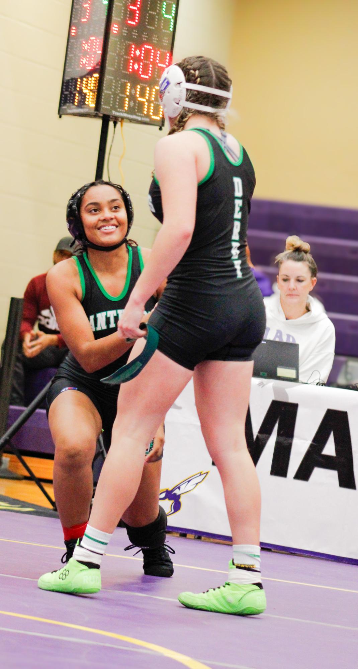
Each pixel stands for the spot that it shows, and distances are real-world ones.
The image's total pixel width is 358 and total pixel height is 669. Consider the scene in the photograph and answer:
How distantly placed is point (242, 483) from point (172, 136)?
912mm

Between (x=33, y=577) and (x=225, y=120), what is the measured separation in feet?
4.47

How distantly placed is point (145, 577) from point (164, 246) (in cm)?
156

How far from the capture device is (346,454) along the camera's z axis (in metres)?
7.23

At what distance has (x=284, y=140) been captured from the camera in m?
19.6

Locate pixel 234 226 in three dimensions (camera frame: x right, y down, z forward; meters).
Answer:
(0.15, -0.28, 4.37)

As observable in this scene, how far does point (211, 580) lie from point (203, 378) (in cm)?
115

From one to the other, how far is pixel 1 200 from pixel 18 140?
0.55 metres

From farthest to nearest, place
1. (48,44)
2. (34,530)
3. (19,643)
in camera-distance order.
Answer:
(48,44) → (34,530) → (19,643)

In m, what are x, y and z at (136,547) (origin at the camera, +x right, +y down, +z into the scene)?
(-0.16, 0.80, 6.28)

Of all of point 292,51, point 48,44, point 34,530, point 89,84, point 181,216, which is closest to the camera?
point 181,216

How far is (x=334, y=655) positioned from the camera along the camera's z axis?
12.1 feet

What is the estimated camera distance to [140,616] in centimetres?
400

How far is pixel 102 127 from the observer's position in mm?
10578

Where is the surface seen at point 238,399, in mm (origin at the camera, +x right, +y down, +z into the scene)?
(156, 172, 4418)

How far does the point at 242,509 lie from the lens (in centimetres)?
431

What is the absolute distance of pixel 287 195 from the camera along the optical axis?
20.2 metres

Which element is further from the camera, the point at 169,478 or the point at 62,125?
the point at 62,125

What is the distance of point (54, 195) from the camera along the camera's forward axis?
13.6m

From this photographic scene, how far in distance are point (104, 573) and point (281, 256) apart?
3698 mm

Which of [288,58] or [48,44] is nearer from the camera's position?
[48,44]

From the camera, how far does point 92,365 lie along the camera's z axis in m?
4.87

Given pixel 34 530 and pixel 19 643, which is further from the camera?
pixel 34 530
